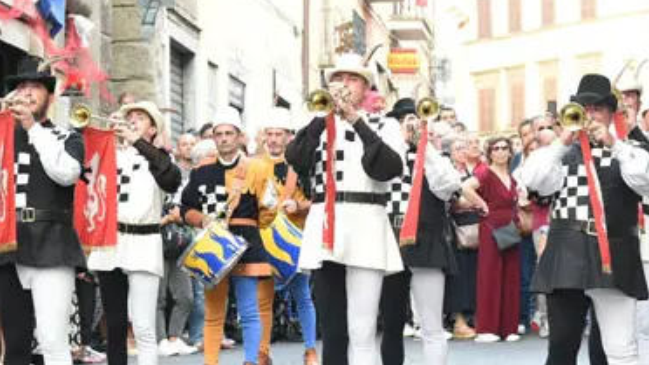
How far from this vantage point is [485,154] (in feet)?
72.7

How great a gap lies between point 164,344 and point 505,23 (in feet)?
202

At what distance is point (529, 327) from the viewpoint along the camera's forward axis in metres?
21.3

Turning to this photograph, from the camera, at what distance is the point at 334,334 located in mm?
11063

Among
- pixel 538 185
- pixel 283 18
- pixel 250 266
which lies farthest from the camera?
pixel 283 18

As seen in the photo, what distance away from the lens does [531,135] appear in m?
19.9

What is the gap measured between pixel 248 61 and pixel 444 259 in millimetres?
20825

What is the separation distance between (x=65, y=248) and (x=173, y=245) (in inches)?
330

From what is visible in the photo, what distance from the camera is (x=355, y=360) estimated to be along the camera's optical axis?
11.0 metres

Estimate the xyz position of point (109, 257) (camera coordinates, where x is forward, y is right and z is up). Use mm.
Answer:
(12585, -1212, -422)

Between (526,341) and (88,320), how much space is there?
3.94 meters

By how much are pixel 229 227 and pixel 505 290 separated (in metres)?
5.41

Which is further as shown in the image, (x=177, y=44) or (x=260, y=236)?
(x=177, y=44)

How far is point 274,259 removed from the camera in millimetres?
15549

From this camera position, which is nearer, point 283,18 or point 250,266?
point 250,266

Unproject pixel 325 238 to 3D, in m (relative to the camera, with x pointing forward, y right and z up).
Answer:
(11.06, 0.00, -0.28)

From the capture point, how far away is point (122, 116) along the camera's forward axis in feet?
41.2

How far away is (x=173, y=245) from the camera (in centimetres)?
1945

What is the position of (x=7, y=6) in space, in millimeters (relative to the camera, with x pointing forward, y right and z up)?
(22868, -3239, 1804)

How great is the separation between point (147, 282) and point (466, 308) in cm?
841

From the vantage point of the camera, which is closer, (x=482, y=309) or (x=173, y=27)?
(x=482, y=309)

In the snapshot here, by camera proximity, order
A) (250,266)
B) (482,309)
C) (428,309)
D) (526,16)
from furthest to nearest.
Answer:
(526,16) > (482,309) > (250,266) > (428,309)

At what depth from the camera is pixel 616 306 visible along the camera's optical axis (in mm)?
10913
